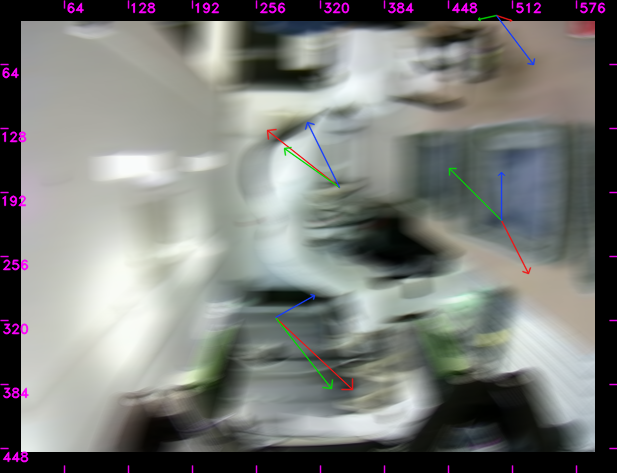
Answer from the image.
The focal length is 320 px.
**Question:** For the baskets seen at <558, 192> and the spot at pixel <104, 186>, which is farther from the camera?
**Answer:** The spot at pixel <104, 186>

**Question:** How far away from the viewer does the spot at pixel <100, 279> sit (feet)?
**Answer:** 6.8 feet

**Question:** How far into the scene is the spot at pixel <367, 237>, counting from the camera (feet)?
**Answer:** 7.2 feet

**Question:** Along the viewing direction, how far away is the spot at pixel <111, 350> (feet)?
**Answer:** 7.0 feet

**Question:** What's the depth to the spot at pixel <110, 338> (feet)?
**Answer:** 7.0 feet

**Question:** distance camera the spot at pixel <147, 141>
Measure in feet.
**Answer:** 9.3 feet

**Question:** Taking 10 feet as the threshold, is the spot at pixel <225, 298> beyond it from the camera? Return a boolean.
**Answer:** True

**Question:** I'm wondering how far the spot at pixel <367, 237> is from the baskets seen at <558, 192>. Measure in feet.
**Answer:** 6.1 feet

